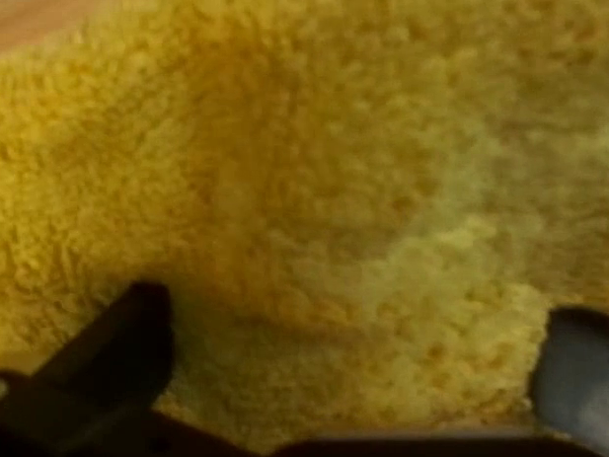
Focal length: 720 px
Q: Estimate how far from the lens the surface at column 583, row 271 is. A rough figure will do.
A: 14 cm
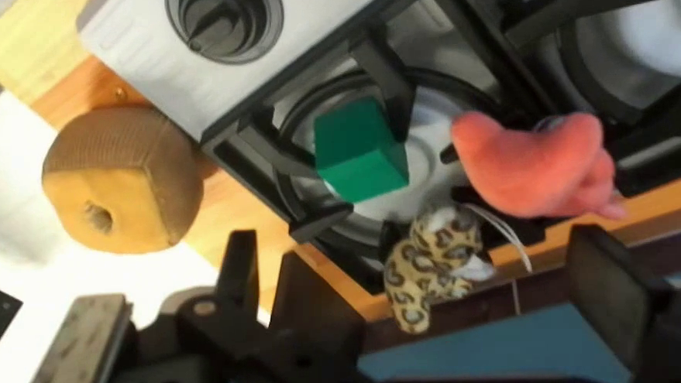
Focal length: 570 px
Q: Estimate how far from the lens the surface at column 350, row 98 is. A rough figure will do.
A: 24 cm
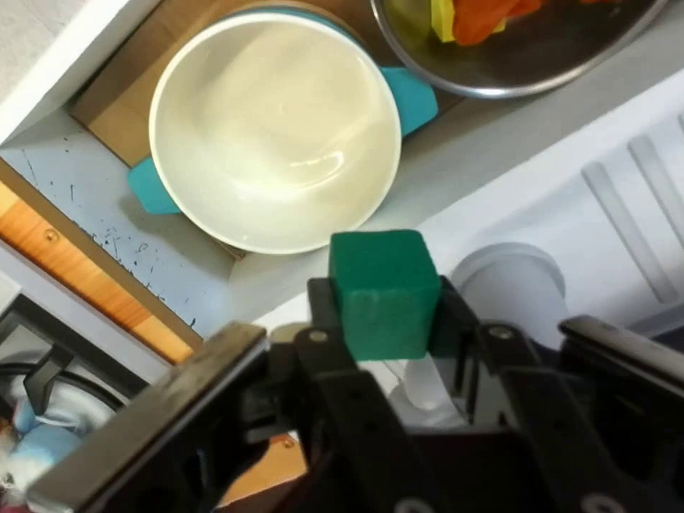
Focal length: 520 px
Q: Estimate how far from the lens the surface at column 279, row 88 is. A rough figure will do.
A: 30 cm
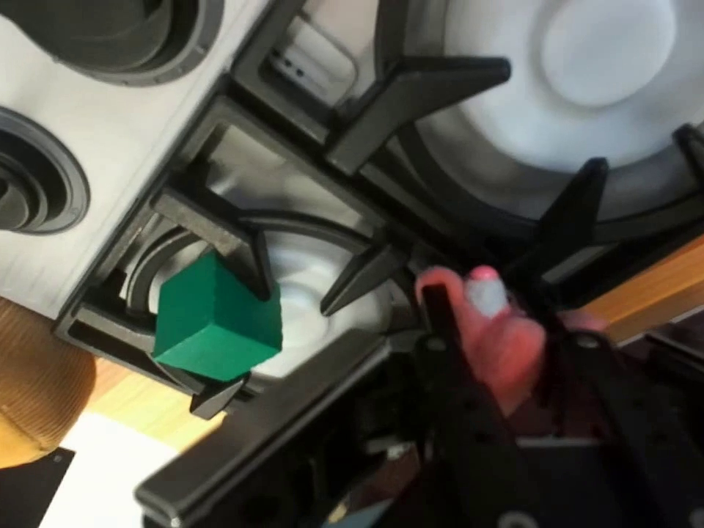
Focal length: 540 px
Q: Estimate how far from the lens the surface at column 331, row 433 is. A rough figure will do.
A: 10 cm
